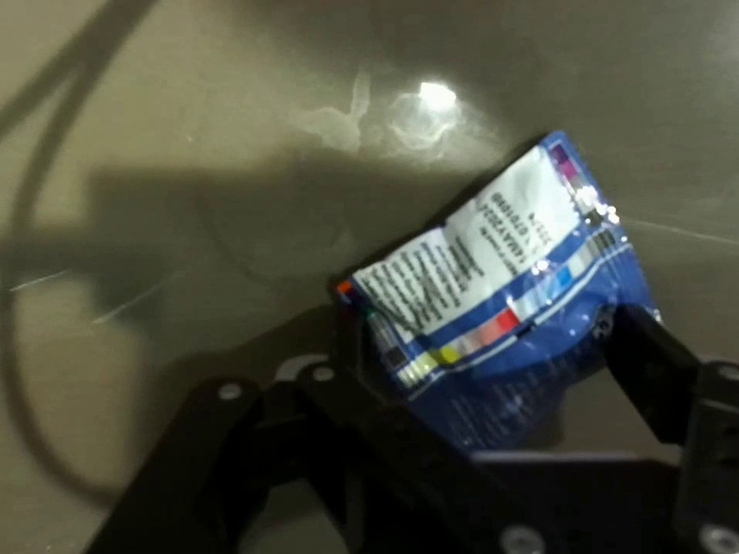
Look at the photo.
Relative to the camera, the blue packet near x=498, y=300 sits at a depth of 15cm.
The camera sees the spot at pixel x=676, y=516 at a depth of 7cm.
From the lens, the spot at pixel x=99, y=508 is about 19cm away.
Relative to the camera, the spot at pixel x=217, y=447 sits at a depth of 10cm.
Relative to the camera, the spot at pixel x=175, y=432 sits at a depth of 10cm.
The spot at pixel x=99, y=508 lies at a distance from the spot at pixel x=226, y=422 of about 12cm.
